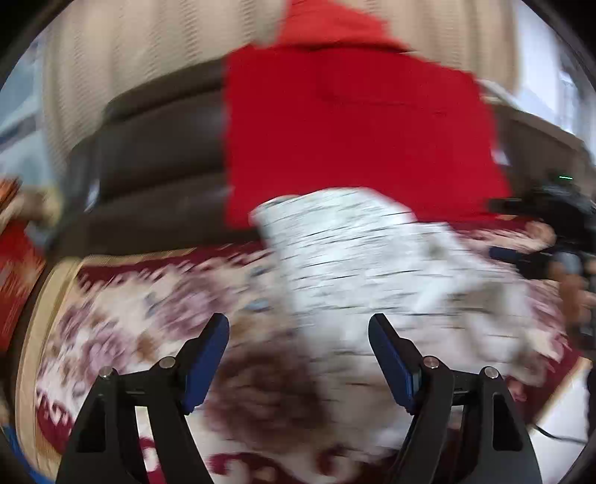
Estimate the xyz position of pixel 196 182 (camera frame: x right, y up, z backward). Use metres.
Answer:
(-0.206, 0.152, -0.422)

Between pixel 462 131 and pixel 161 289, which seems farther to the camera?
pixel 462 131

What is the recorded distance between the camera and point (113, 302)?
300 mm

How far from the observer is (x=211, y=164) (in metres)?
0.436

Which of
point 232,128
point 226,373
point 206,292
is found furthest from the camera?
point 232,128

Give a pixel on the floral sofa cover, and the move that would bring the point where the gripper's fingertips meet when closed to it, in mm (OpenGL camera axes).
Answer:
(123, 316), offset (-277, -61, -147)

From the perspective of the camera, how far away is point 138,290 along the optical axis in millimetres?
325

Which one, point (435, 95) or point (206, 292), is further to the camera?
point (435, 95)

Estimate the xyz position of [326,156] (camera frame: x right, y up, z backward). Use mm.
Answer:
(58, 196, -416)

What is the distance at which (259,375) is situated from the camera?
21.6 cm

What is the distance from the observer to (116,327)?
0.848ft

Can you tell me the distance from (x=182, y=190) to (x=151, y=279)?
192 mm

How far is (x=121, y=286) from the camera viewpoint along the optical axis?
333 millimetres

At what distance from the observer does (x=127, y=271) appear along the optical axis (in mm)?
368

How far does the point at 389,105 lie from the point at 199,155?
0.453 meters

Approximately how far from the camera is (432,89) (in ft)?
1.383

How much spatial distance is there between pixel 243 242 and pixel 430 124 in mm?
531

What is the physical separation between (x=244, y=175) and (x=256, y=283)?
21.7cm
